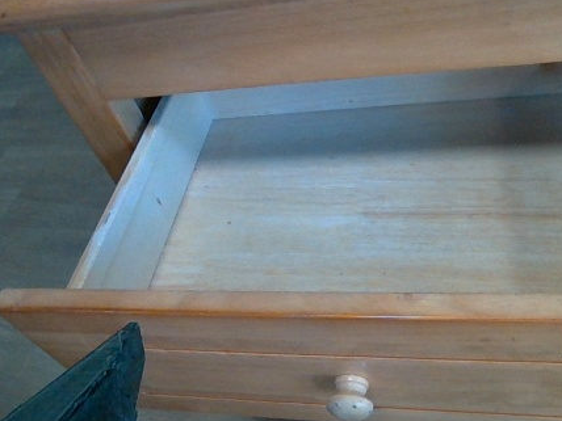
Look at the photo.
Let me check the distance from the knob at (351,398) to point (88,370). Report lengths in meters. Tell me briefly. Somewhere around 0.205m.
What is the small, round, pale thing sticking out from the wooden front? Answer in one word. Knob
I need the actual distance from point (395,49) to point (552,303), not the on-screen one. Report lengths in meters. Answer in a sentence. The distance is about 0.170m.
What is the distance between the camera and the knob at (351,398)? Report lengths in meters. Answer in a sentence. It's roughly 0.264m from the lens.
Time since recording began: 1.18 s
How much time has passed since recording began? 1.18 s
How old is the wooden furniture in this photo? The photo can't show how old the furniture is.
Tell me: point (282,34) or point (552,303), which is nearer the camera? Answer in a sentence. Point (552,303) sits closer.
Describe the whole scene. A wooden drawer has been pulled open beneath a wooden top, and the inside that can be seen looks empty. A dark gripper finger reaches in from the lower left, and a grey floor shows on the left.
